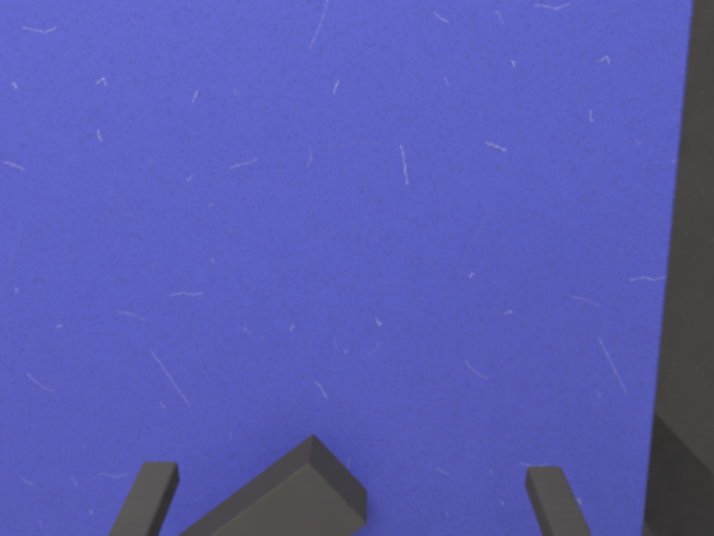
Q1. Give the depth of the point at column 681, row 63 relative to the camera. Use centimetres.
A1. 27

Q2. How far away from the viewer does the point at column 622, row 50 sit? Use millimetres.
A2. 265

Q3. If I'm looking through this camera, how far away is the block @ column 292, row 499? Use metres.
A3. 0.29

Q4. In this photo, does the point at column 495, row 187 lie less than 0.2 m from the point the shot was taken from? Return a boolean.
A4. False

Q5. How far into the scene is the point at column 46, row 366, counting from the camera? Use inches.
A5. 12

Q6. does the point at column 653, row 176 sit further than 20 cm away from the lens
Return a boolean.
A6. True

